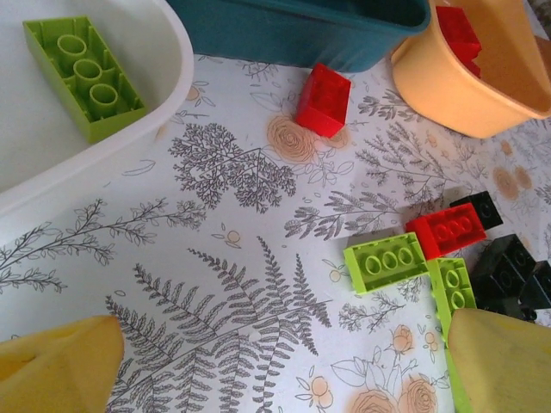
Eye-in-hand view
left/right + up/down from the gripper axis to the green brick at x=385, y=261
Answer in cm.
right by 7.3 and down by 6.5
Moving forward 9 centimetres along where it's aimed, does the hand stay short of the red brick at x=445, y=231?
Yep
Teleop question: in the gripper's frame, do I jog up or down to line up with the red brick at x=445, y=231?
down
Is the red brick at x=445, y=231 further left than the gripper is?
Nope
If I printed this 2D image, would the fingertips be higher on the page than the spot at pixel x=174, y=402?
Yep
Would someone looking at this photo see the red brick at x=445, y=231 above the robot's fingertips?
Yep
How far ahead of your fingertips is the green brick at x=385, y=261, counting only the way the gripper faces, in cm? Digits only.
12.6
